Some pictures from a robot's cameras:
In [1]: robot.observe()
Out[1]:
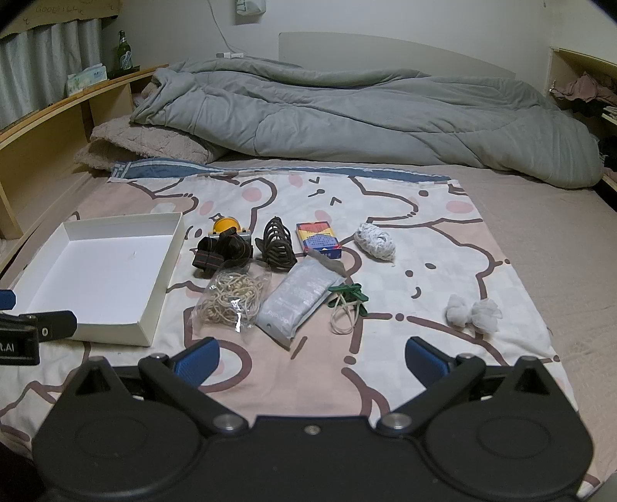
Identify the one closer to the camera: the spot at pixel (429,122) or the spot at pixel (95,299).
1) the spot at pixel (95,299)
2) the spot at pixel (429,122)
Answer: 1
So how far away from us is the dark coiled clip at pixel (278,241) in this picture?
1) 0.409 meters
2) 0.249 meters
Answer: 1
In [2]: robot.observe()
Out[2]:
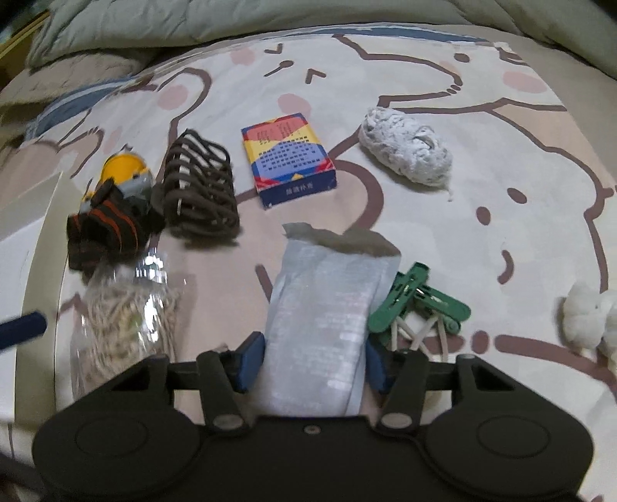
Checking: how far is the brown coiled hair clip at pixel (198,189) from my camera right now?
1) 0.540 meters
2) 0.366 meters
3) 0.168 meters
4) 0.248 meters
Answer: 3
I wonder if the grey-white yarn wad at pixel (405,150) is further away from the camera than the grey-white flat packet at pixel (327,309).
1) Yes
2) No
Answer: 1
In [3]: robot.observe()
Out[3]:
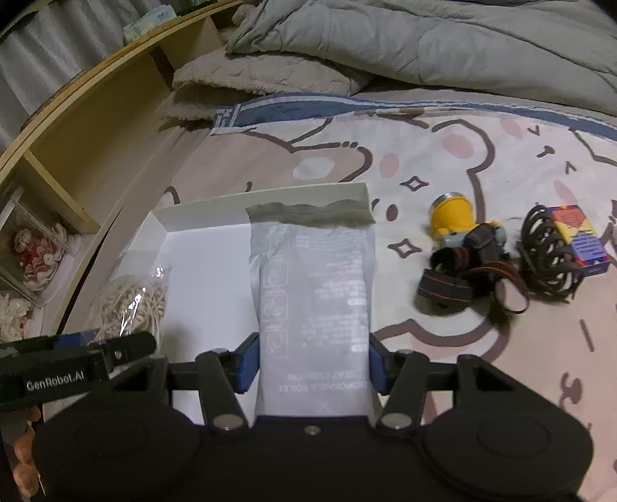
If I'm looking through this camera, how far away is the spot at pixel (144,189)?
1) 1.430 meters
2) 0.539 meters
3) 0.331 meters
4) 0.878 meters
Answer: 2
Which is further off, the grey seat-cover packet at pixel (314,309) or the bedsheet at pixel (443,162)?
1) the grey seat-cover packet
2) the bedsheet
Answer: 2
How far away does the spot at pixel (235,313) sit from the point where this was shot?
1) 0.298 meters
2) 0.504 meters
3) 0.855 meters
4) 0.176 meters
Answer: 1
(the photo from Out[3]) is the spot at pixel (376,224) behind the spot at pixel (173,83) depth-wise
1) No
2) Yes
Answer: 1
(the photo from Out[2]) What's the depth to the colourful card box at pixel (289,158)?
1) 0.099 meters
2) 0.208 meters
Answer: 2
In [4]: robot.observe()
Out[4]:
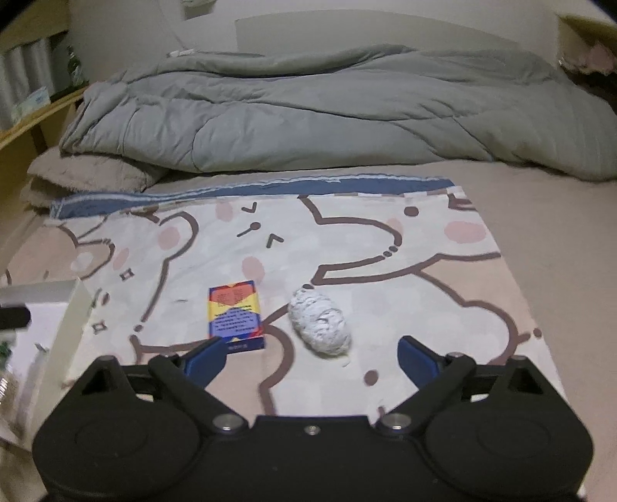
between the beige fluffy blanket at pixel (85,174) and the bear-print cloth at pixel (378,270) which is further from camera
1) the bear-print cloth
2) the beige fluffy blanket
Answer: 2
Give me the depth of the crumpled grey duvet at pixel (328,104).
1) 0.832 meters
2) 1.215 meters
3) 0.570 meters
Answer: 3
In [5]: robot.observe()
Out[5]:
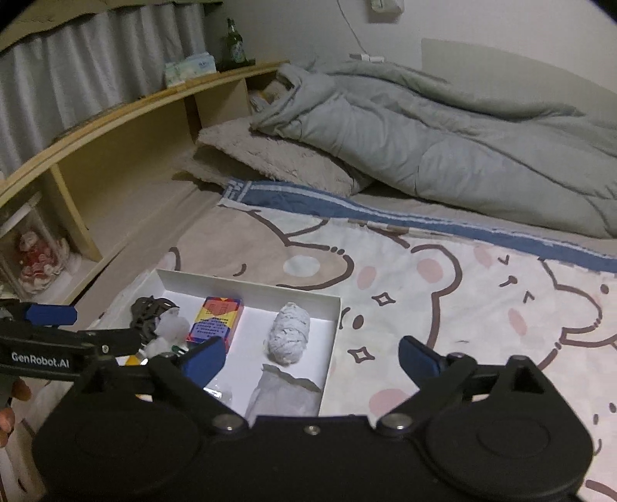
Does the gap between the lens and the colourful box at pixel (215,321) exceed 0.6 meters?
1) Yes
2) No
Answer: 2
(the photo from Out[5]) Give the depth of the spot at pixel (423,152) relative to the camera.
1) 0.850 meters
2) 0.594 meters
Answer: 2
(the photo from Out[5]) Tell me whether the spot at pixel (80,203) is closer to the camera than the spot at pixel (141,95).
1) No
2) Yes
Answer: 2
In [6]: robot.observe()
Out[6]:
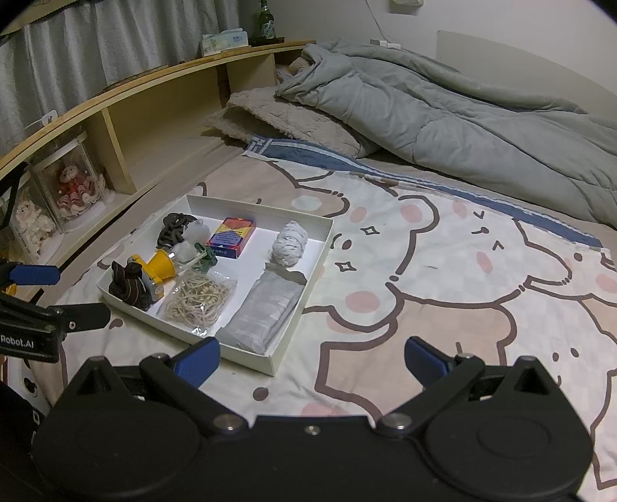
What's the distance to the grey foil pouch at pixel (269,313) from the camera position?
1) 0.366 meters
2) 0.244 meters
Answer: 1
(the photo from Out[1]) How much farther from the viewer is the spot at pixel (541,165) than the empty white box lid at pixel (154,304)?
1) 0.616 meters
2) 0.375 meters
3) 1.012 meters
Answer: 2
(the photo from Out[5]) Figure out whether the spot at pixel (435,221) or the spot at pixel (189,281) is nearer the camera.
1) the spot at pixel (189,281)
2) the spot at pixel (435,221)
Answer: 1
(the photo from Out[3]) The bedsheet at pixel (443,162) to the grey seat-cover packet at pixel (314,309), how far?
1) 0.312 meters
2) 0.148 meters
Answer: 1
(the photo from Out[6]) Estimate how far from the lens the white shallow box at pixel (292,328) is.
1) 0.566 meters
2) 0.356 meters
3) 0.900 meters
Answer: 2
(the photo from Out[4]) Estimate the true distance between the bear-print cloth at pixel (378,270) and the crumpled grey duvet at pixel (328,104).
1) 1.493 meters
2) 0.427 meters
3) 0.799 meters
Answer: 2
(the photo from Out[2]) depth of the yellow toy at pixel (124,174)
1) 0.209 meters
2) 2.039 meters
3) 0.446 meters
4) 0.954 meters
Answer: 1
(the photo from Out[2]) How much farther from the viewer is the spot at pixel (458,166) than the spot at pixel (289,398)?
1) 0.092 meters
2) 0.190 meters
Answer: 1
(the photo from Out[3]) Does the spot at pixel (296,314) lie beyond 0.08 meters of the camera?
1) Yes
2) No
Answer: 1
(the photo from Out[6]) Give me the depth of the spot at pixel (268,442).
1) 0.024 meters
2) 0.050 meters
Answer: 2
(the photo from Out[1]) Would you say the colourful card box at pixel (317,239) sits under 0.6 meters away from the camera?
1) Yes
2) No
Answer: 1
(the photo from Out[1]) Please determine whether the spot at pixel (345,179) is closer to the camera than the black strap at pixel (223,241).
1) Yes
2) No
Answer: 2
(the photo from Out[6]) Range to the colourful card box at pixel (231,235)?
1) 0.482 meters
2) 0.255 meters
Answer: 1
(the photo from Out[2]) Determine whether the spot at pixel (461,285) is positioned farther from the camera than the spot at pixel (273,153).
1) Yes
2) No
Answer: 2
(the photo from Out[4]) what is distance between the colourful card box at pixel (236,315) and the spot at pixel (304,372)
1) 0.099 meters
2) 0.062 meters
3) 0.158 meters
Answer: 1
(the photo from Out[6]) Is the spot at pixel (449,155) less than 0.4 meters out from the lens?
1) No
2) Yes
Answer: 1
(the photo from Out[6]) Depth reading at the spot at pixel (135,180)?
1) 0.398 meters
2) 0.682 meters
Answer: 2
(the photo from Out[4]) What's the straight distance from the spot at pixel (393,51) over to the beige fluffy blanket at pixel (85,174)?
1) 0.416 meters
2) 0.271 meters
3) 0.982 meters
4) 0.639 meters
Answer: 3
